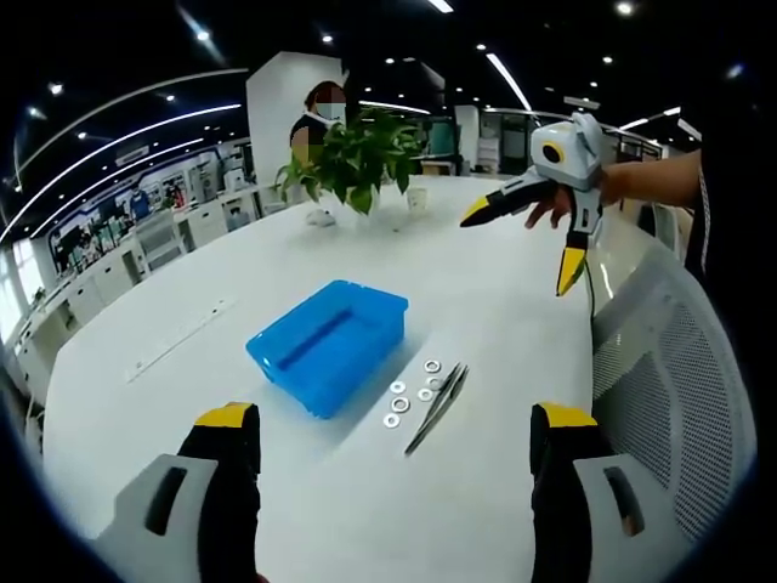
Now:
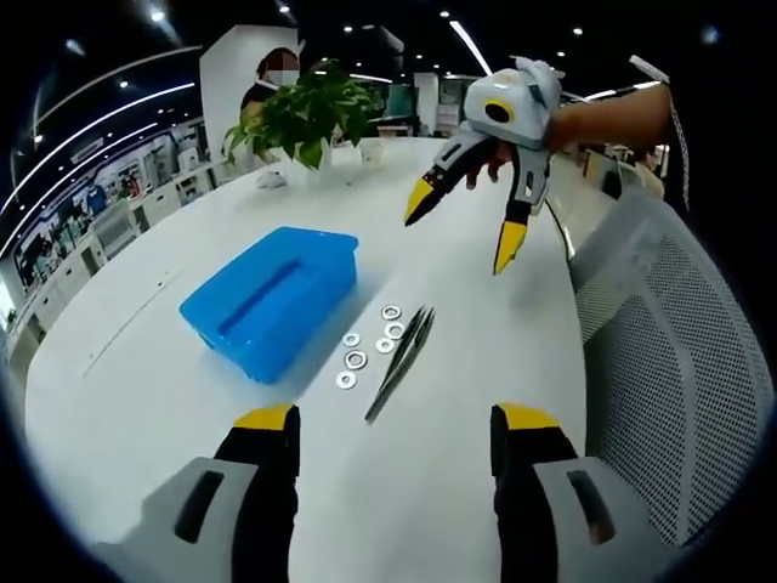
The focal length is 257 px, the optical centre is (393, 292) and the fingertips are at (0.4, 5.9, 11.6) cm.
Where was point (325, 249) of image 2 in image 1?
[378, 307]
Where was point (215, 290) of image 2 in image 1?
[278, 332]
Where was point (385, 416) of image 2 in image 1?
[422, 451]
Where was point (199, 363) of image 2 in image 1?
[258, 393]
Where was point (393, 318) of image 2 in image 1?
[434, 372]
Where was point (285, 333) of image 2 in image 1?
[344, 380]
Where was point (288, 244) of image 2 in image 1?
[343, 297]
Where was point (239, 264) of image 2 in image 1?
[299, 311]
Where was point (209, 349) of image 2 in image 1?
[269, 382]
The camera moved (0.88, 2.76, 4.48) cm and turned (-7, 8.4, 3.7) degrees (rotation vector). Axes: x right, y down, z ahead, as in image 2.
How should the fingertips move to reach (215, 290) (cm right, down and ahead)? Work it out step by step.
Match in image 1: (278, 332)
Lens distortion: too large to triangulate
Depth by eye ≈ 22.2 cm
Right of the camera ≈ -18.6 cm
Down from the camera ≈ -0.2 cm
Offset = (right, down, depth) - fingertips = (-18.6, -0.2, 22.2) - (0.4, 5.9, 11.6) = (-19.0, -6.1, 10.6) cm
If I closed now, would that point be between the fingertips? no
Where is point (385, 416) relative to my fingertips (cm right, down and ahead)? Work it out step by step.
Match in image 1: (422, 451)
Lens distortion: too large to triangulate
Depth by eye ≈ 16.8 cm
Right of the camera ≈ -0.6 cm
Down from the camera ≈ 8.9 cm
Offset = (right, down, depth) - fingertips = (-0.6, 8.9, 16.8) - (0.4, 5.9, 11.6) = (-1.0, 3.0, 5.2) cm
If I closed now, would that point be between the fingertips? no
